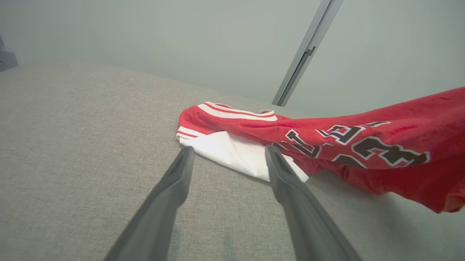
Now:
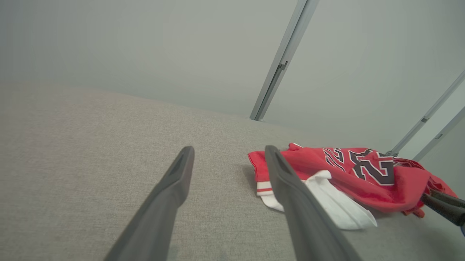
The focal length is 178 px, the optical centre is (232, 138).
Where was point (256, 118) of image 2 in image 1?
[279, 103]
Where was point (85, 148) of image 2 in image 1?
[127, 119]
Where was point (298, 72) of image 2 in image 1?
[325, 58]
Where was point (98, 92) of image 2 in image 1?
[132, 72]
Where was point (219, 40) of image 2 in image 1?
[246, 22]
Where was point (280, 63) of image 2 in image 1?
[307, 49]
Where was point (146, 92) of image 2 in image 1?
[172, 75]
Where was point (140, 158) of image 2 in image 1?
[176, 131]
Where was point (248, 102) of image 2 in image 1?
[271, 88]
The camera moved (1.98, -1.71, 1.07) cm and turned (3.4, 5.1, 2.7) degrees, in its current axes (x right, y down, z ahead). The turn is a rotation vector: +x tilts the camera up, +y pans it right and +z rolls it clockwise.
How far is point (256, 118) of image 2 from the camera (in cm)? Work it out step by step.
Same point in image 1: (279, 103)
Lens distortion: small
Corrected for the turn = (279, 103) rotated by (-3.4, -5.1, -2.7) degrees = (261, 113)
Parallax in x = 261 - 256 = 5 px, too small to triangulate
Estimated depth ≈ 81.8 cm
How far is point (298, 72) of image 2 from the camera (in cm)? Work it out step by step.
Same point in image 1: (325, 58)
Lens distortion: small
Corrected for the turn = (325, 58) rotated by (-3.4, -5.1, -2.7) degrees = (300, 70)
Parallax in x = 300 - 298 = 2 px, too small to triangulate
Estimated depth ≈ 73.6 cm
